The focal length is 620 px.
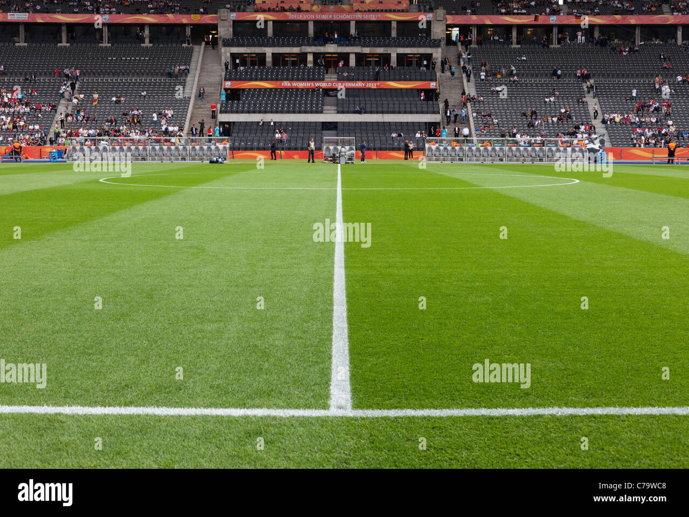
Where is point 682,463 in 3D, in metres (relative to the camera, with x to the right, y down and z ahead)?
(1.86, 1.12, 3.44)

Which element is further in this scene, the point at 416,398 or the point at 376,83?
the point at 376,83

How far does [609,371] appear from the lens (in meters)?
4.81

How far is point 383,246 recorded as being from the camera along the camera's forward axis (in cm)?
1037

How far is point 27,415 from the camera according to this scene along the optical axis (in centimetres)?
405

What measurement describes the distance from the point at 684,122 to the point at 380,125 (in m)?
30.1

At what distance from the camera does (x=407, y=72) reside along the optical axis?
232 feet

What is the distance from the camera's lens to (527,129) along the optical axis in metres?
62.3

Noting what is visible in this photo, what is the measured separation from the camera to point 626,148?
2074 inches

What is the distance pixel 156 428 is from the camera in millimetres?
3849

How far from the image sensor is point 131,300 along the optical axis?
270 inches

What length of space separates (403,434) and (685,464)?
155cm

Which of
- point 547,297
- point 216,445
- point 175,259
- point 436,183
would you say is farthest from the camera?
point 436,183

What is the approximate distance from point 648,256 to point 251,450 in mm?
7987

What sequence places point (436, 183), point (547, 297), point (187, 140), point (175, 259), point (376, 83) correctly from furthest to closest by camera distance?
point (376, 83) > point (187, 140) > point (436, 183) > point (175, 259) > point (547, 297)

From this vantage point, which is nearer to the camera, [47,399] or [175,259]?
[47,399]

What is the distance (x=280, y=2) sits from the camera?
7772cm

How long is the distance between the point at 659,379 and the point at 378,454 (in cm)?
245

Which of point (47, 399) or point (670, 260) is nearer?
point (47, 399)

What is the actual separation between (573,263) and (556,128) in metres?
57.5

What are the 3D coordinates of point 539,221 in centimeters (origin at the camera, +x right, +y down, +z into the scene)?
(418, -78, 1337)

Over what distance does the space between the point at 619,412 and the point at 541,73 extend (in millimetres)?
73702
